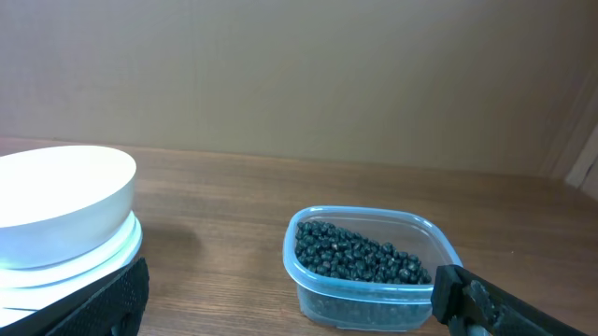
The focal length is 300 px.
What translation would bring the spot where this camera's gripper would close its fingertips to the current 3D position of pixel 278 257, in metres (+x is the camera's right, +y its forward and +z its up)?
(-0.020, 0.273, -0.074)

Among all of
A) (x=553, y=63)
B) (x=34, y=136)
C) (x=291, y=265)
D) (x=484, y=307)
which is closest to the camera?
(x=484, y=307)

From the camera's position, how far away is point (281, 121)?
60.6cm

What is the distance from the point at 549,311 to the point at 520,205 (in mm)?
246

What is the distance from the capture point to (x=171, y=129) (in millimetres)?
623

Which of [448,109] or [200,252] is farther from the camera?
[448,109]

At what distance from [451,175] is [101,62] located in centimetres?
72.0

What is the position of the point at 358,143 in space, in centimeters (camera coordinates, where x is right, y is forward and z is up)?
(12.7, 61.8, 4.9)

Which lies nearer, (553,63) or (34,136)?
(553,63)

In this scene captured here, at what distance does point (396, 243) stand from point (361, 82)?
335 millimetres

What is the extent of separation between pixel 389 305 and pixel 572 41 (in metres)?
0.587

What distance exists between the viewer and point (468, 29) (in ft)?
1.705

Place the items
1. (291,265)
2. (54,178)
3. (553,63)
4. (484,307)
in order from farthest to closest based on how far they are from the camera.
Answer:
(553,63), (54,178), (291,265), (484,307)

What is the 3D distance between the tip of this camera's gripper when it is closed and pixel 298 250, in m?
0.186

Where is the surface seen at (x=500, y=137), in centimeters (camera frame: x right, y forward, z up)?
(40.8, 59.9, 5.9)

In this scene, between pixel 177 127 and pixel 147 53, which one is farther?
pixel 177 127

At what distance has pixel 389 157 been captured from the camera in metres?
0.628

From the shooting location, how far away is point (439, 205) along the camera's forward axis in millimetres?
500

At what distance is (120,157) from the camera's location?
0.360 metres

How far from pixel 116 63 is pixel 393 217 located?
1.868 ft

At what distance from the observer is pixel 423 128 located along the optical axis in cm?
59.8

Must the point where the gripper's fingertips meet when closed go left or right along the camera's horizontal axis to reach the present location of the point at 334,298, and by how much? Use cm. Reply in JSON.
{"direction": "right", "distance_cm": 3.3}

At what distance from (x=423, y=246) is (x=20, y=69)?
2.543 ft

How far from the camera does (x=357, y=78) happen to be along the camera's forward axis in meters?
0.564

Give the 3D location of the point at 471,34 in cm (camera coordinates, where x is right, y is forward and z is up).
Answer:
(30.6, 52.2, 23.2)

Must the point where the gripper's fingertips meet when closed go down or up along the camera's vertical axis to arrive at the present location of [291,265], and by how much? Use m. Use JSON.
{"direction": "down", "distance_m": 0.048}

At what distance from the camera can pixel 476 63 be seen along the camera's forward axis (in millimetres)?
542
